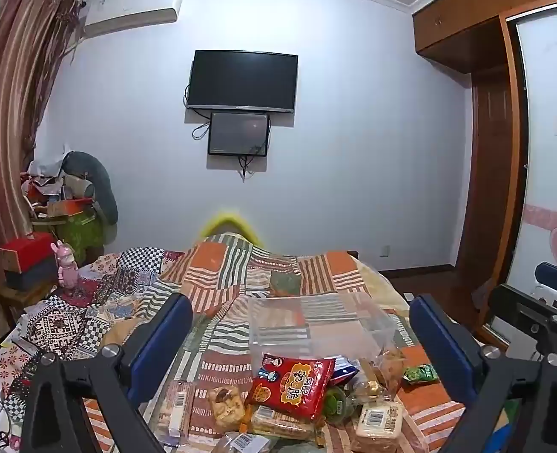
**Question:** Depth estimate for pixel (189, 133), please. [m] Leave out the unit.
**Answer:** 1.65

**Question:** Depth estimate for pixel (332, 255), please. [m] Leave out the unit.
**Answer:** 1.05

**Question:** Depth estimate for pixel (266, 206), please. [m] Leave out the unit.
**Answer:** 1.86

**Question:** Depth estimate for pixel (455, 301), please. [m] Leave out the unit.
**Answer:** 1.69

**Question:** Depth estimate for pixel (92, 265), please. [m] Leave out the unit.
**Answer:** 1.09

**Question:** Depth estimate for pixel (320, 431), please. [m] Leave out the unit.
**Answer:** 0.26

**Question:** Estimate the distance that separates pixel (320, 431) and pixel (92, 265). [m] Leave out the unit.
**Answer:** 1.32

